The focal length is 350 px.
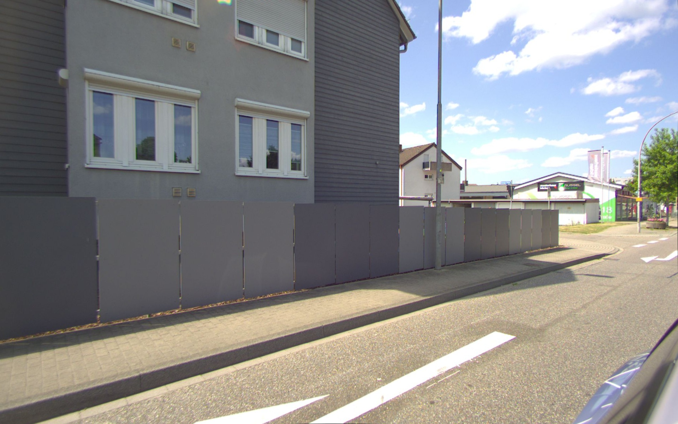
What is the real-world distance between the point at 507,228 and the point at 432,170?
41.5 metres

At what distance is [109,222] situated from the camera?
4.13 metres

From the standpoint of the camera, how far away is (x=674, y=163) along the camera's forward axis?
28753 millimetres

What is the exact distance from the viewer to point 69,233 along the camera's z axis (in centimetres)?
390

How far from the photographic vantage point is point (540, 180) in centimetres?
4893

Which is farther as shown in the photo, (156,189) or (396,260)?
(396,260)

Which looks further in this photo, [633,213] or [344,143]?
[633,213]

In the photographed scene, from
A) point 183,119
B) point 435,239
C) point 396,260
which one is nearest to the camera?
point 183,119

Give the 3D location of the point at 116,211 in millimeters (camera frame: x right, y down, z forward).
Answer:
(-2597, 42, 4167)

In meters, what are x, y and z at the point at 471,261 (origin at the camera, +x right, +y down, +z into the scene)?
(3.63, 1.36, 9.26)

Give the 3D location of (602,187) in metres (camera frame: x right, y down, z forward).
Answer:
(33.52, -2.50, 43.79)

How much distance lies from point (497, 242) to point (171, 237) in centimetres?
916

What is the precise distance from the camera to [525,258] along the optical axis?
1019 centimetres

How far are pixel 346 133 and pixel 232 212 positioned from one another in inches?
242

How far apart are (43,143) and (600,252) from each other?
52.7 feet

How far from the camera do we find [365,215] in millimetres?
6876

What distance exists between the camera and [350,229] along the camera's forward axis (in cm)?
662

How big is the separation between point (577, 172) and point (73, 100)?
5368cm

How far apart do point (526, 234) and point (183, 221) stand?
11.1 m

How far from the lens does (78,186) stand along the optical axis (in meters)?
5.50

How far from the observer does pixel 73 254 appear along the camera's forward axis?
3.90 m

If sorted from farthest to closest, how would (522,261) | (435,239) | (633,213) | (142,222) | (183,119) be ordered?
(633,213) → (522,261) → (435,239) → (183,119) → (142,222)

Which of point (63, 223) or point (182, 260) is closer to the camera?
point (63, 223)
